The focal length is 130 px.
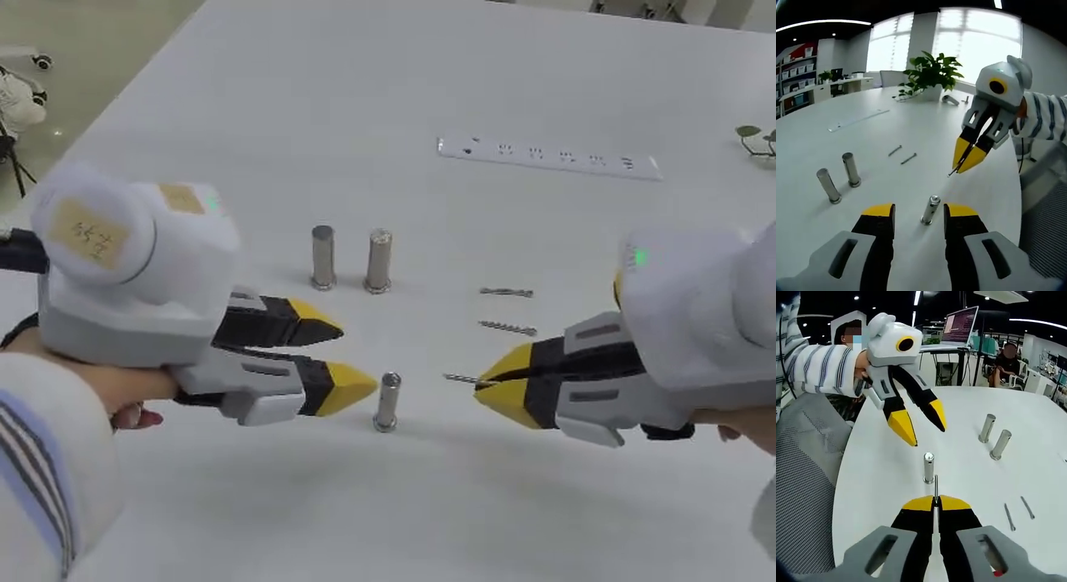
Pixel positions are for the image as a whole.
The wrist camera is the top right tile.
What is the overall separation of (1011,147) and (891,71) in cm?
142.3

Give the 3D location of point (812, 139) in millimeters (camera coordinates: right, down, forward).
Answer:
(-352, -22, 303)

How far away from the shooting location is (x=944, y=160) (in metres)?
0.31

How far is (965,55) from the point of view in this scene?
1963 millimetres

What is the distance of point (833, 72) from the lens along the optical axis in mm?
2474

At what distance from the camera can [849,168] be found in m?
0.18

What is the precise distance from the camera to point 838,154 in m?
0.27

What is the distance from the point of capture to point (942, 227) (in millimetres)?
168

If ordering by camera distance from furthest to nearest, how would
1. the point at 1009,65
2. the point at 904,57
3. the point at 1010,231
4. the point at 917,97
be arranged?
1. the point at 904,57
2. the point at 917,97
3. the point at 1010,231
4. the point at 1009,65

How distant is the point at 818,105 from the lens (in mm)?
606

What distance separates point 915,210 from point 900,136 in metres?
0.24

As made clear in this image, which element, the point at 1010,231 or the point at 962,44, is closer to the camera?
the point at 1010,231

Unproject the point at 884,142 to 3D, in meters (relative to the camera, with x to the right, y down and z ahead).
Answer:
(-0.101, -0.010, 0.345)

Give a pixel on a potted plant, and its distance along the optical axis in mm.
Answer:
[931, 74], 767 mm

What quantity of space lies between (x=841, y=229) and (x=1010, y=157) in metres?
0.50

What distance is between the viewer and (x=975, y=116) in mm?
196

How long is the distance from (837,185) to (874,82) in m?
3.91

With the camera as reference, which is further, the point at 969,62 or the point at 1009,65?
the point at 969,62
